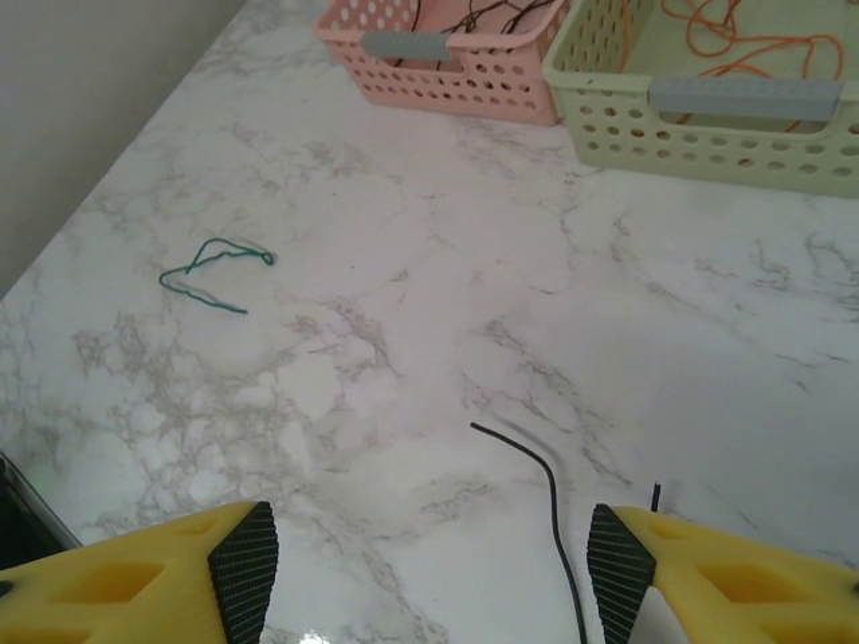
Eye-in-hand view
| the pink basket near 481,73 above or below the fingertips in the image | above |
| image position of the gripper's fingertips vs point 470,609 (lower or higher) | higher |
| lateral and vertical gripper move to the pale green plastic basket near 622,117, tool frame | right by 10.7 centimeters, then up by 4.8 centimeters |
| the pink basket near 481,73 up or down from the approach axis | up |
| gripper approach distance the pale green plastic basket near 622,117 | 25.5 centimeters |
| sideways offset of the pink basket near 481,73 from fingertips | right by 3.2 centimeters |
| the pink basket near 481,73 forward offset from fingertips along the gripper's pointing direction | 33.6 centimeters |
